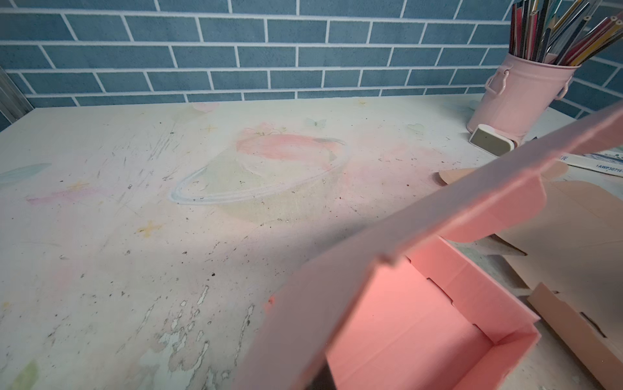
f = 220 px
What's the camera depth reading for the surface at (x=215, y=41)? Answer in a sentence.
Seen from the camera, the surface at (x=215, y=41) lies at a depth of 0.439 m.
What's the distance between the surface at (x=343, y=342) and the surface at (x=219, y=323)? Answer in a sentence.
The vector from the surface at (x=343, y=342) to the surface at (x=219, y=323) has a length of 0.102 m.
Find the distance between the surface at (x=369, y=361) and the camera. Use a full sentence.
The distance from the camera to the surface at (x=369, y=361) comes out to 0.165 m.
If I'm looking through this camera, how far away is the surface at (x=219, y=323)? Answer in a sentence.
The estimated depth of the surface at (x=219, y=323) from the camera is 0.182 m.
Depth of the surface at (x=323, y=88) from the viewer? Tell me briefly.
The camera depth at the surface at (x=323, y=88) is 0.536 m.
